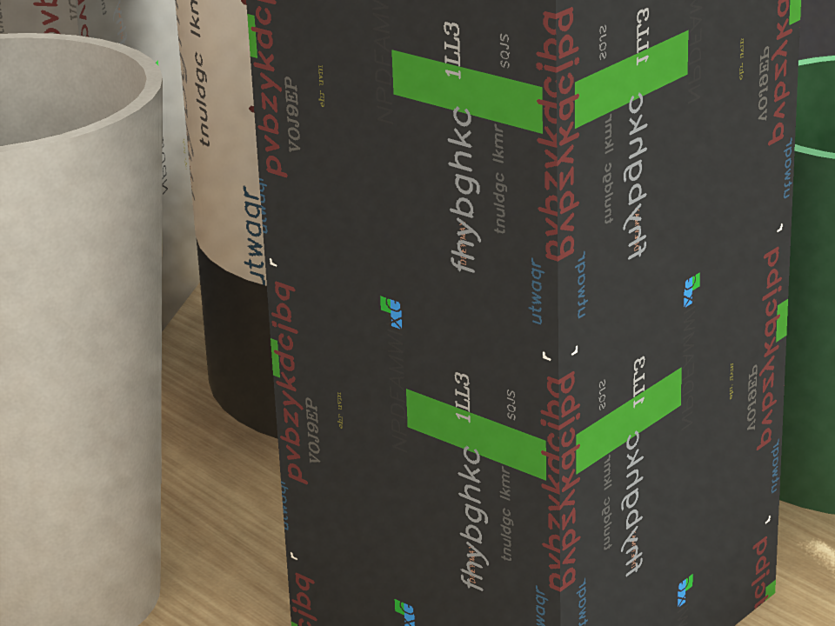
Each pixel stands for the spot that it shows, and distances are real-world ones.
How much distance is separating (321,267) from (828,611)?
13.1 cm

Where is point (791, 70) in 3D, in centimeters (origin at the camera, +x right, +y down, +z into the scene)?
(6.8, -4.4, 39.1)

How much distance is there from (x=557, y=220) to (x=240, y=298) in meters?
0.166

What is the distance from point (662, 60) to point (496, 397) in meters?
0.064

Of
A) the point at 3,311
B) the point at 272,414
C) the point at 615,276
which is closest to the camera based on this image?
the point at 615,276

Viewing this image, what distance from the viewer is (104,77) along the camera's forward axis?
42.6 centimetres

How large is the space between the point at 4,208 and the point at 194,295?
0.673 ft

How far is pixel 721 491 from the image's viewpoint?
0.413 meters

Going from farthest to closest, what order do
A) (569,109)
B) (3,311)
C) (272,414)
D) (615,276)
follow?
(272,414) > (3,311) > (615,276) > (569,109)

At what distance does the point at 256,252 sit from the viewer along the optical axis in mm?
490

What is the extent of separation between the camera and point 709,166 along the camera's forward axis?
378 millimetres

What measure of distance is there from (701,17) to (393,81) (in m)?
0.053

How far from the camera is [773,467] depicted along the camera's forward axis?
1.400ft

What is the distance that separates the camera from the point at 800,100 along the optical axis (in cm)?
49.1

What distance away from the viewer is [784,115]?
393 mm

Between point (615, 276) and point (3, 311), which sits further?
point (3, 311)

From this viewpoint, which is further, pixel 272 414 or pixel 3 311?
pixel 272 414

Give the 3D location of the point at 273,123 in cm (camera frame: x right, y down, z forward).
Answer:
(-2.6, -3.4, 38.3)

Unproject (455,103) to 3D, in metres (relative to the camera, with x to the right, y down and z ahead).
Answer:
(0.006, -0.034, 0.352)

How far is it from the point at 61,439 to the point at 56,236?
0.141ft

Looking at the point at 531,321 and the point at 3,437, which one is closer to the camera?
the point at 531,321

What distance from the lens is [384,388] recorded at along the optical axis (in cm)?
38.9

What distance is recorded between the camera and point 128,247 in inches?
15.73
